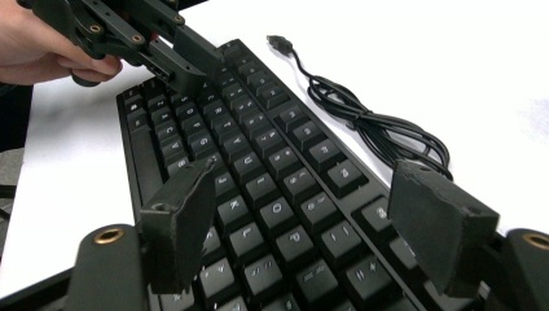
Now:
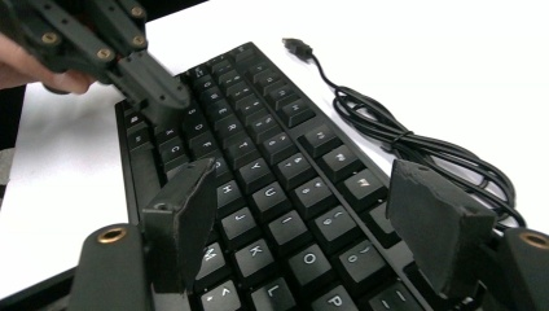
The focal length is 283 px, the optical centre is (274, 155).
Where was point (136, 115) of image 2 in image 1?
[135, 103]
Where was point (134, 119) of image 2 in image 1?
[133, 107]
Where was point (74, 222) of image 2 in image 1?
[82, 194]
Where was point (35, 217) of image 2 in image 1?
[48, 192]
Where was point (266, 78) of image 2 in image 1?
[249, 69]
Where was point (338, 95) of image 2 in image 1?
[312, 83]
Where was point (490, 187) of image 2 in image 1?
[431, 153]
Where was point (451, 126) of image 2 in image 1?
[407, 107]
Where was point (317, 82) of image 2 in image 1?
[296, 73]
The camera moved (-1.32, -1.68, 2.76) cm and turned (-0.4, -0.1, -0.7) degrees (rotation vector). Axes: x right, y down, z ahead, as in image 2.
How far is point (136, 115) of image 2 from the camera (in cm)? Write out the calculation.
Match in image 1: (135, 103)
Lens distortion: small
Without the rotation = (135, 103) rotated by (0.4, 0.1, 0.7) degrees = (136, 99)
Disparity in y = 99 - 115 = -16 px
Pixels from centre = 99 - 155 = -56 px
Depth = (focal length * move down - pixels from centre * move ahead) / disparity = (283 * (-1.68) - (-56) * 2.76) / (-16) = (-475.44 - (-154.56)) / (-16) = -320.88 / (-16) = 20.1 cm
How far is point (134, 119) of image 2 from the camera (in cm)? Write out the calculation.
Match in image 1: (133, 107)
Lens distortion: small
Without the rotation = (133, 107) rotated by (0.4, 0.1, 0.7) degrees = (134, 103)
Disparity in y = 103 - 119 = -16 px
Pixels from centre = 103 - 155 = -52 px
Depth = (focal length * move down - pixels from centre * move ahead) / disparity = (283 * (-1.68) - (-52) * 2.76) / (-16) = (-475.44 - (-143.52)) / (-16) = -331.92 / (-16) = 20.7 cm
